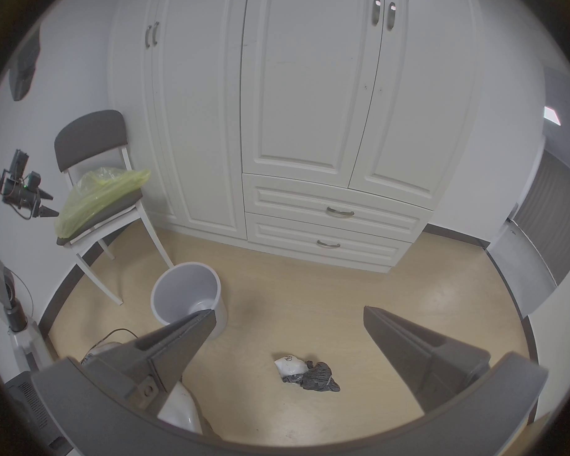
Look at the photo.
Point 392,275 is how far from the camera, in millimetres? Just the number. 803
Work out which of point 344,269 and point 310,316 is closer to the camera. point 310,316
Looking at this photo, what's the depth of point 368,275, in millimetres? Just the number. 803
